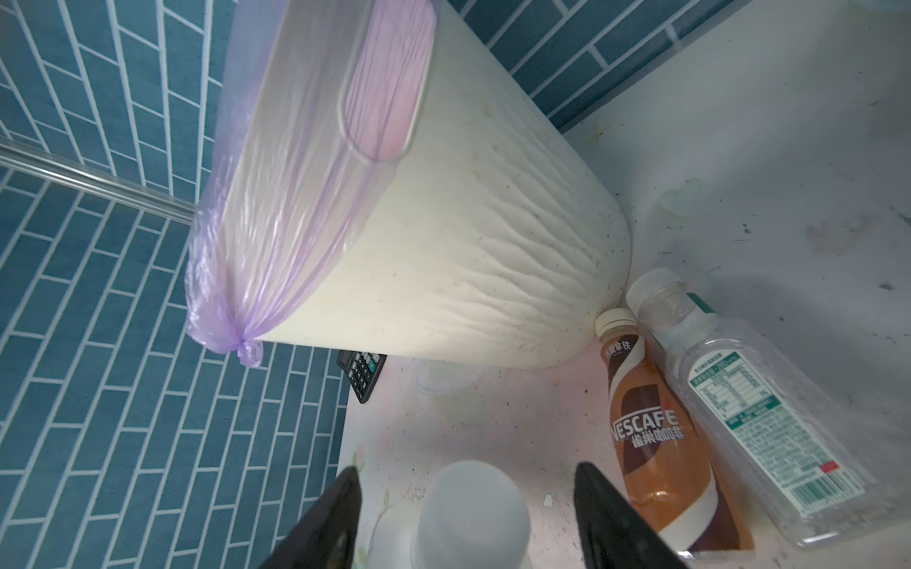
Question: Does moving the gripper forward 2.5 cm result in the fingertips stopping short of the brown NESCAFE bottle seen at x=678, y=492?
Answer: yep

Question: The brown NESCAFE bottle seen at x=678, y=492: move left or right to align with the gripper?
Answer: left

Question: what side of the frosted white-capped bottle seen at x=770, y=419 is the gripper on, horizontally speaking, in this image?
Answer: left

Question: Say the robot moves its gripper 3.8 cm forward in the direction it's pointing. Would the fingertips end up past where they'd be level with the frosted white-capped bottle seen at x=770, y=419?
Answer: nope

